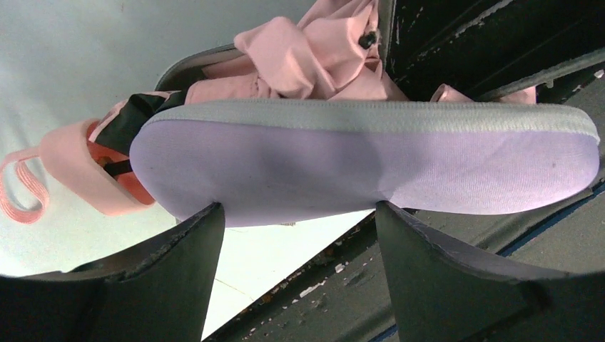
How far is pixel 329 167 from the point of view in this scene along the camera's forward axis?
11.0cm

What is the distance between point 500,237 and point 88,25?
0.261 meters

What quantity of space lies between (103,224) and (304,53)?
167 mm

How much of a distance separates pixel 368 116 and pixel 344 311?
15.0 centimetres

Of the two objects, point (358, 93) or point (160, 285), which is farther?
point (358, 93)

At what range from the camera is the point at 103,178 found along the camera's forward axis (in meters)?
0.136

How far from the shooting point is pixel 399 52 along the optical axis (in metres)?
0.102

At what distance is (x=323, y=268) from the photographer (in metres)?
0.195

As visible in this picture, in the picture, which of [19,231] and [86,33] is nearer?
[86,33]

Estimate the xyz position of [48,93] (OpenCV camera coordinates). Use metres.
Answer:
(-0.140, -0.042, 0.166)

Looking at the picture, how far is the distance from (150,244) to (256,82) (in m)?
0.066

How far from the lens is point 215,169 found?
116 mm

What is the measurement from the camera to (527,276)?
6.0 centimetres

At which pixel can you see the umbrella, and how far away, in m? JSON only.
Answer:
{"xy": [314, 57], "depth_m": 0.098}

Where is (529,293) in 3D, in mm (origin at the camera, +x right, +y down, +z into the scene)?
(37, 20, 49)

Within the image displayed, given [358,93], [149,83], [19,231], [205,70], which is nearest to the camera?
[358,93]

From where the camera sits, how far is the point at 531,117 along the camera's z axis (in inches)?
3.66

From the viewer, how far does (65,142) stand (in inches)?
5.20
